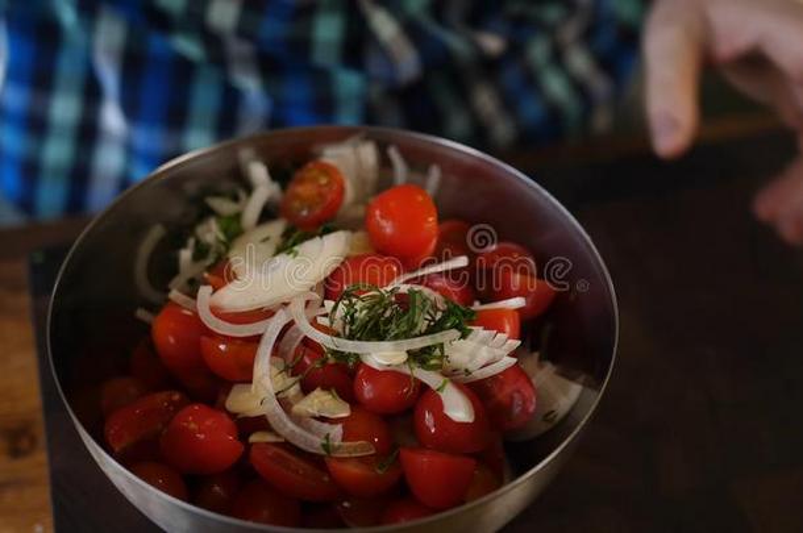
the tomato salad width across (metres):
0.183
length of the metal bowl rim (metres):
0.250
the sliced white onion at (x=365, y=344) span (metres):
0.062
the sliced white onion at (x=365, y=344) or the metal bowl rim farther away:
metal bowl rim
